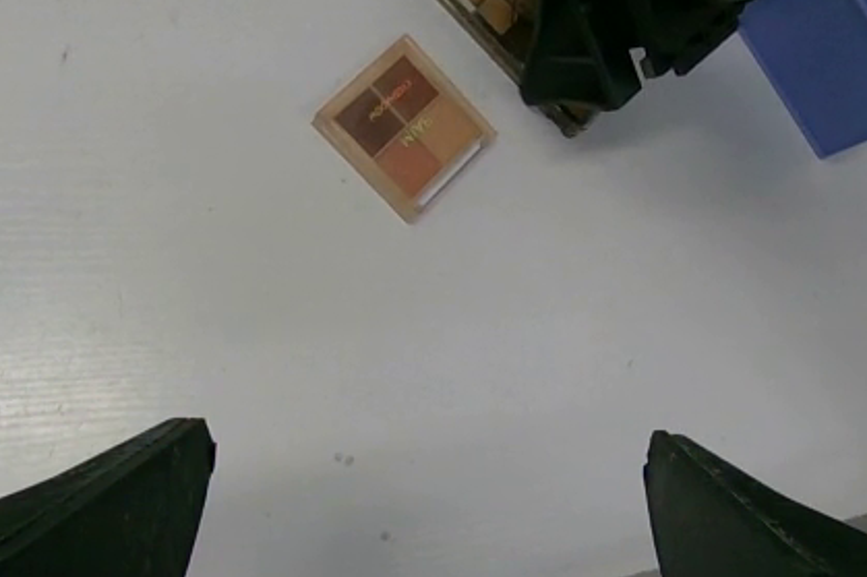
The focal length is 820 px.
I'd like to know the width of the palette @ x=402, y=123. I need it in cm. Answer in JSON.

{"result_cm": 6.5}

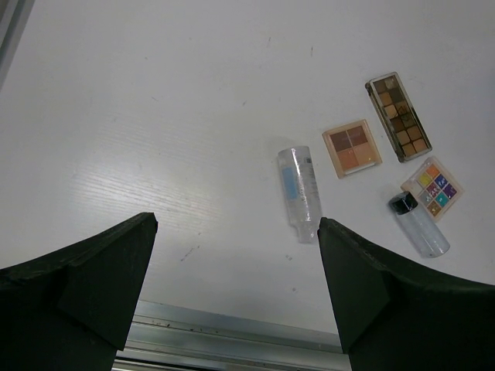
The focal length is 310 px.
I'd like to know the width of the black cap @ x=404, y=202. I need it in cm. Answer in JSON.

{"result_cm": 3.1}

